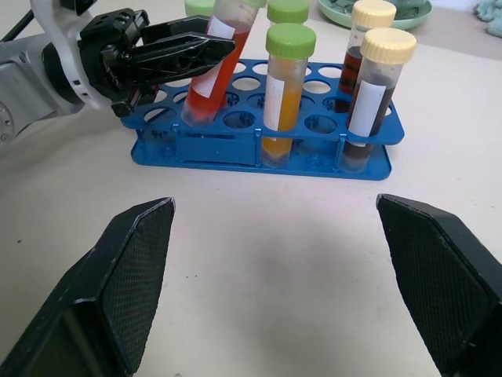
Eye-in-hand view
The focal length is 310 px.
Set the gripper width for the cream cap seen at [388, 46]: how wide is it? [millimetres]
34 millimetres.
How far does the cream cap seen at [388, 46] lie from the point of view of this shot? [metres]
0.200 metres.
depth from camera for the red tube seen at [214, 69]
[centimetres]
22.3 centimetres.
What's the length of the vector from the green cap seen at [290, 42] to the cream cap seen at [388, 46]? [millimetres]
64 millimetres.
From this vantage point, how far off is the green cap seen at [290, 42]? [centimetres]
19.9 centimetres.
